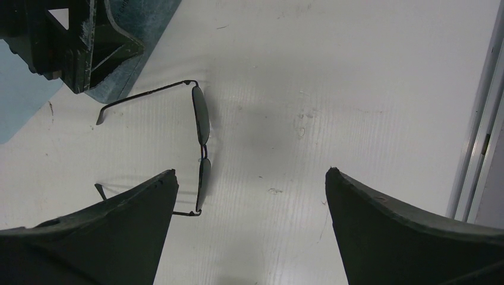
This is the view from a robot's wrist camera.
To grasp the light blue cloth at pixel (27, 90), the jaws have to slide left.
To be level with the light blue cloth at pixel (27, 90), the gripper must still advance 16.7 cm.
